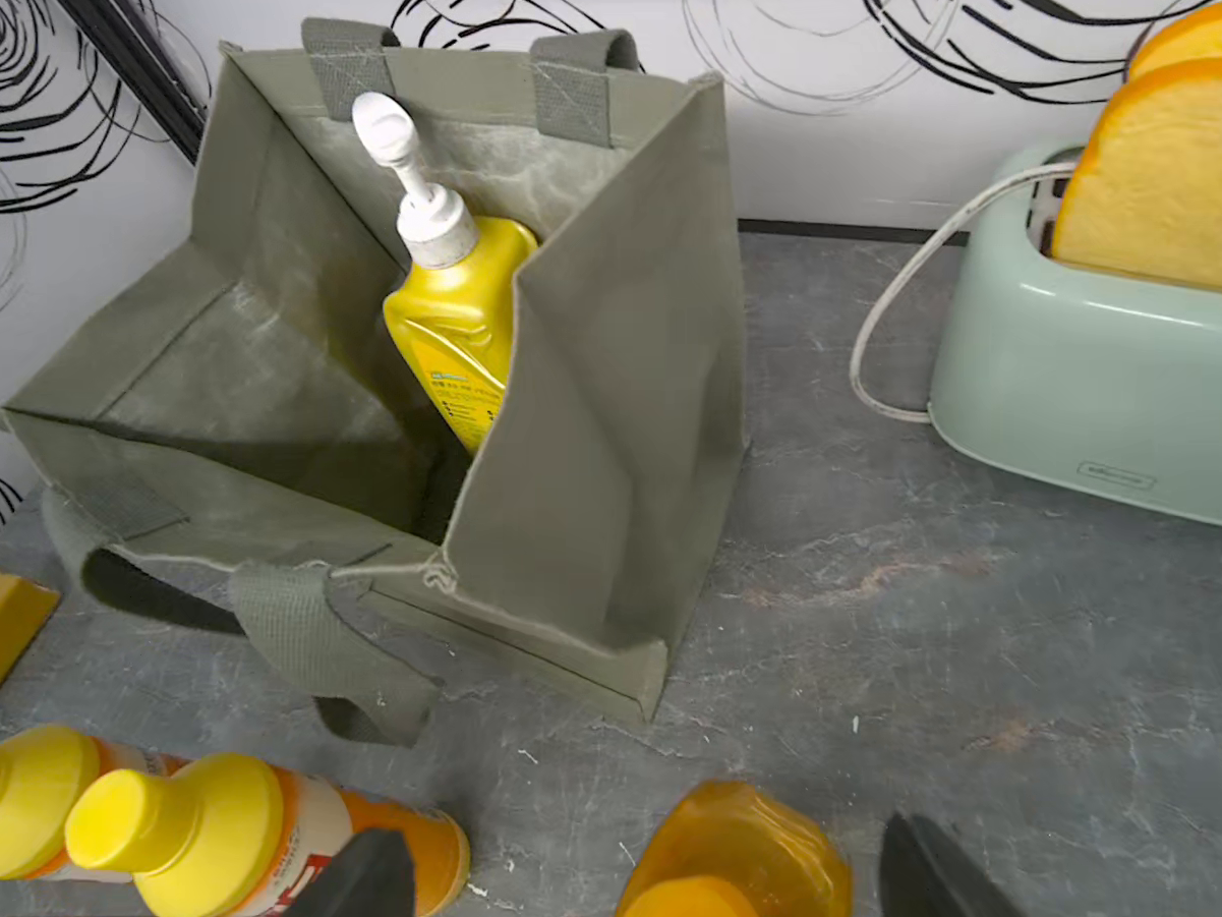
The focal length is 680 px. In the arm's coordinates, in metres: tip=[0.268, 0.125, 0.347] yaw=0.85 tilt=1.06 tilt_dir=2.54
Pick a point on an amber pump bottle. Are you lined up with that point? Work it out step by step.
Amber pump bottle: pixel (731, 905)
Where the gripper would land if lowered straight down: (715, 892)
Gap right in the picture ~ 0.003 m
Gap up in the picture ~ -0.002 m
Picture right, in the arm's axes = (cos(yaw), sin(yaw)) = (cos(0.85), sin(0.85)) = (0.660, 0.751)
Picture up, in the arm's axes = (-sin(yaw), cos(yaw)) = (-0.751, 0.660)
Move = gap right * picture right + gap up * picture up = 0.003 * (0.660, 0.751) + (-0.002) * (-0.751, 0.660) = (0.003, 0.001) m
Target = tip + move = (0.268, 0.125) + (0.003, 0.001) = (0.271, 0.126) m
Distance to move = sqrt(0.003**2 + 0.001**2) = 0.003 m
Lined up (within 0.02 m)? 0.003 < 0.02, so yes
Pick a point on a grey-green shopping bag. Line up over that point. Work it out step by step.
Grey-green shopping bag: pixel (596, 449)
Where the gripper would land if lowered straight down: (715, 892)
Gap right in the picture ~ -0.054 m
Gap up in the picture ~ 0.164 m
Picture right, in the arm's axes = (cos(yaw), sin(yaw)) = (cos(0.85), sin(0.85)) = (0.660, 0.751)
Picture up, in the arm's axes = (-sin(yaw), cos(yaw)) = (-0.751, 0.660)
Move = gap right * picture right + gap up * picture up = -0.054 * (0.660, 0.751) + 0.164 * (-0.751, 0.660) = (-0.159, 0.068) m
Target = tip + move = (0.268, 0.125) + (-0.159, 0.068) = (0.109, 0.193) m
Distance to move = sqrt((-0.159)**2 + 0.068**2) = 0.173 m
Already lined up (within 0.02 m)? 0.173 >= 0.02, so no
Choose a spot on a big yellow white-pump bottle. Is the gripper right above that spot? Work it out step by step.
Big yellow white-pump bottle: pixel (455, 322)
Where the gripper would land if lowered straight down: (715, 892)
Gap right in the picture ~ -0.127 m
Gap up in the picture ~ 0.236 m
Picture right, in the arm's axes = (cos(yaw), sin(yaw)) = (cos(0.85), sin(0.85)) = (0.660, 0.751)
Picture up, in the arm's axes = (-sin(yaw), cos(yaw)) = (-0.751, 0.660)
Move = gap right * picture right + gap up * picture up = -0.127 * (0.660, 0.751) + 0.236 * (-0.751, 0.660) = (-0.261, 0.060) m
Target = tip + move = (0.268, 0.125) + (-0.261, 0.060) = (0.007, 0.185) m
Distance to move = sqrt((-0.261)**2 + 0.060**2) = 0.268 m
Lined up (within 0.02 m)? 0.268 >= 0.02, so no
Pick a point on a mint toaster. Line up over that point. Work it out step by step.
Mint toaster: pixel (1212, 405)
Where the gripper would land if lowered straight down: (715, 892)
Gap right in the picture ~ 0.244 m
Gap up in the picture ~ 0.207 m
Picture right, in the arm's axes = (cos(yaw), sin(yaw)) = (cos(0.85), sin(0.85)) = (0.660, 0.751)
Picture up, in the arm's axes = (-sin(yaw), cos(yaw)) = (-0.751, 0.660)
Move = gap right * picture right + gap up * picture up = 0.244 * (0.660, 0.751) + 0.207 * (-0.751, 0.660) = (0.006, 0.320) m
Target = tip + move = (0.268, 0.125) + (0.006, 0.320) = (0.274, 0.445) m
Distance to move = sqrt(0.006**2 + 0.320**2) = 0.320 m
Already lined up (within 0.02 m)? 0.320 >= 0.02, so no
